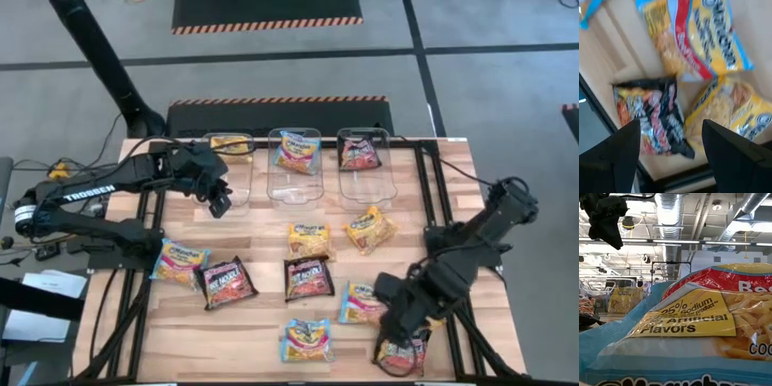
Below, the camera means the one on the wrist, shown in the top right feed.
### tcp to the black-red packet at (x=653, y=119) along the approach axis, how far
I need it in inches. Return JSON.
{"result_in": 5.1}

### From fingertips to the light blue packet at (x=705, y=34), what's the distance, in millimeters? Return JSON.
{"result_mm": 143}

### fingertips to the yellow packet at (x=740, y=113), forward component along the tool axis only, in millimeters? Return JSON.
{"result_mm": 125}

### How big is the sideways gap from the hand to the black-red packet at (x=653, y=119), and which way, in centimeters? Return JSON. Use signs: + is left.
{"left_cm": 1.9}

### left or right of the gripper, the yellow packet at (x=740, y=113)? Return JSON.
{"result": "right"}

